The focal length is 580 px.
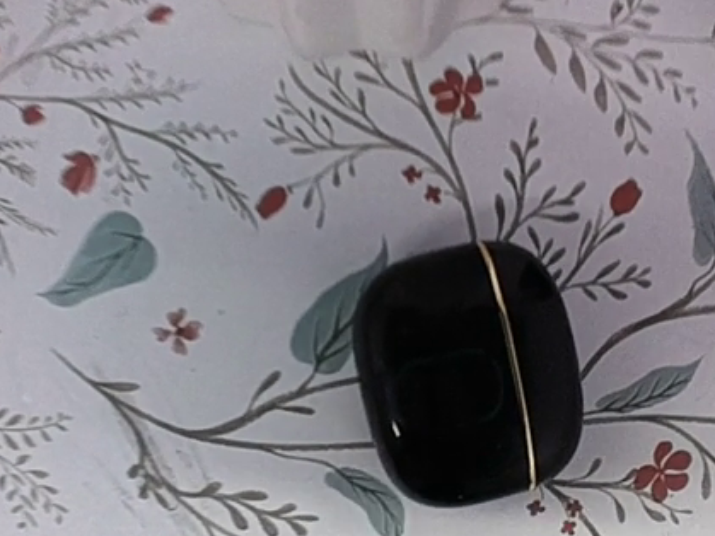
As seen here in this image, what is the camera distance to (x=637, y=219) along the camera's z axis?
0.426 feet

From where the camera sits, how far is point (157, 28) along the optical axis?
0.452 feet

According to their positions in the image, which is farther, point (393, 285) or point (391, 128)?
point (391, 128)

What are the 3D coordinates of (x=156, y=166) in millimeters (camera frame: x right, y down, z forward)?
(-49, -25, 136)

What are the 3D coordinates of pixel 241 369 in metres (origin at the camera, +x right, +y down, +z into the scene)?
(-0.027, 0.024, 0.132)

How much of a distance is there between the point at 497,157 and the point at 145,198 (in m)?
0.085

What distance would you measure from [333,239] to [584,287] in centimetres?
6.0

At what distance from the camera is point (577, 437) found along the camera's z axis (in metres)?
0.111

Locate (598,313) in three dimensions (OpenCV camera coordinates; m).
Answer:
(0.057, 0.010, 0.129)

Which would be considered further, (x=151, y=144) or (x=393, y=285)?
(x=151, y=144)

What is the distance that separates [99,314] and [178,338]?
22 mm

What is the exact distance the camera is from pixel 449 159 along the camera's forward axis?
0.435ft

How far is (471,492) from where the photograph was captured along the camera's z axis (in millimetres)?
109

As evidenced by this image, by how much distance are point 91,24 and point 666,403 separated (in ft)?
0.588

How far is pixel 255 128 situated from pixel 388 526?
100 millimetres

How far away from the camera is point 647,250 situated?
12.9 centimetres

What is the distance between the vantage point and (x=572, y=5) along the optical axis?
0.439ft

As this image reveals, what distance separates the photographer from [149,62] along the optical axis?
0.137 metres

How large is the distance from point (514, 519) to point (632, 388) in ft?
0.138

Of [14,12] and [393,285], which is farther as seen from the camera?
[14,12]

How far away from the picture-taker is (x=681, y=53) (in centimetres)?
13.2
